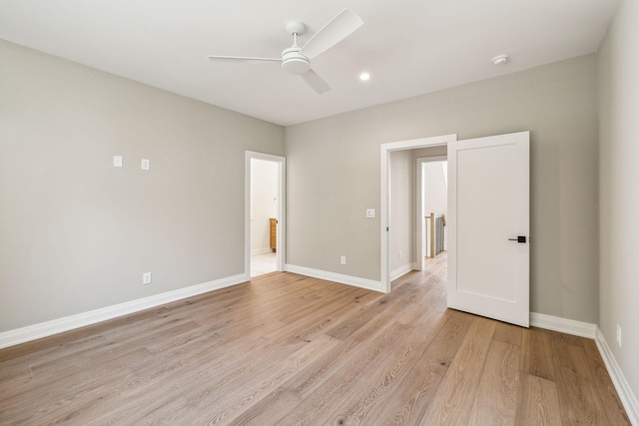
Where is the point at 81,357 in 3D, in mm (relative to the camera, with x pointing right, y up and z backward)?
(-1965, -1195, -2305)

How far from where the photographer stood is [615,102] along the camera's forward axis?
2.05 metres

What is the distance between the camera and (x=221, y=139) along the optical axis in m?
4.09

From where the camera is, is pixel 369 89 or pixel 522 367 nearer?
pixel 522 367

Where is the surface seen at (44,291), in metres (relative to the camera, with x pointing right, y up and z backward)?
(-2.61, -0.75, -2.65)

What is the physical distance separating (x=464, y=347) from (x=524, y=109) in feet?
8.12

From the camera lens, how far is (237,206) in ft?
14.1

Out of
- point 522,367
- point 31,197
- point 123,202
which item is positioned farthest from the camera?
point 123,202

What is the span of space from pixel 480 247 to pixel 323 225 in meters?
2.34

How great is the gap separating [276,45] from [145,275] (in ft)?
9.68

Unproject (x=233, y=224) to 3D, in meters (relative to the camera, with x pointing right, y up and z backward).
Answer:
(-1.32, -0.18, -4.27)

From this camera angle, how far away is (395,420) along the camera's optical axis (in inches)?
64.6

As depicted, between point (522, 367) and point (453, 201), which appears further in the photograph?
point (453, 201)

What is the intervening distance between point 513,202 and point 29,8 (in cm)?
441

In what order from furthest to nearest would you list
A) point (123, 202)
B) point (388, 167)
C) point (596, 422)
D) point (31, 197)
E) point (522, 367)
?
point (388, 167) > point (123, 202) > point (31, 197) > point (522, 367) > point (596, 422)

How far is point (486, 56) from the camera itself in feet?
8.77

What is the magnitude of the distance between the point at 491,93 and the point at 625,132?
1.50m

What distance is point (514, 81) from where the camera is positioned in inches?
117

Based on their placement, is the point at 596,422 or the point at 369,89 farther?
the point at 369,89

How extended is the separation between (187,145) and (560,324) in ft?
15.4

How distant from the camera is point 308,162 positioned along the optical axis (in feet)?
15.9

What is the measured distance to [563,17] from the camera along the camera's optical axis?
212 cm

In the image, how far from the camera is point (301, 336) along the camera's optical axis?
8.75ft
